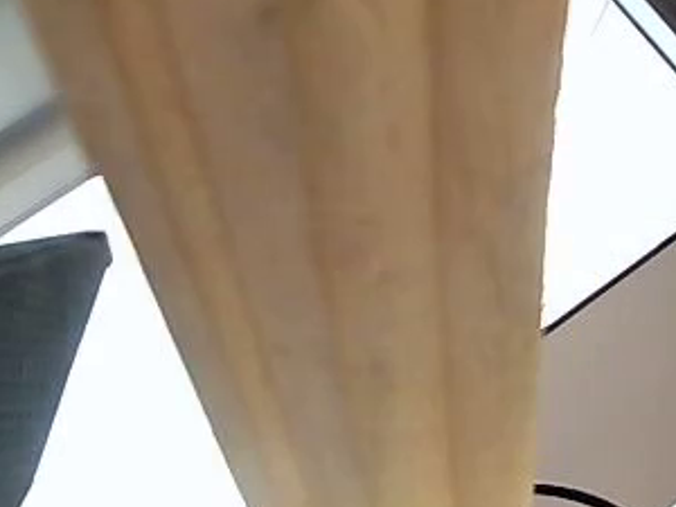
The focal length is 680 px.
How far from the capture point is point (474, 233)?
2.77 inches

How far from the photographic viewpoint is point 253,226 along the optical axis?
0.234 ft

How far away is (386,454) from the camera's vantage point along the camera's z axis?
90mm

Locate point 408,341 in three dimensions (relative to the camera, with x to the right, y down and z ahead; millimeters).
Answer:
(8, 10, 79)

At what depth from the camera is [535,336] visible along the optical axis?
0.081 metres

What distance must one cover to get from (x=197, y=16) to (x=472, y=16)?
0.023 m

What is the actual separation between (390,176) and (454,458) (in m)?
0.044

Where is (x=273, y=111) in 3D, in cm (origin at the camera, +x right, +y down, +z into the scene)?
(-0.6, -1.3, 6.3)

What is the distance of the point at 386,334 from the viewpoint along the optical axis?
0.256 ft

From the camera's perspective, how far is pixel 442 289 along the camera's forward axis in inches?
2.94

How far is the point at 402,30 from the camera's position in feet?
0.190

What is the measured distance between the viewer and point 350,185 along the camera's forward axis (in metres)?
0.067

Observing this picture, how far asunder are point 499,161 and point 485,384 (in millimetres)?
31

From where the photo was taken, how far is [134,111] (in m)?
0.066

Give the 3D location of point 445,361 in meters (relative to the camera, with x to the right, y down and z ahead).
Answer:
(0.013, 0.013, 0.081)
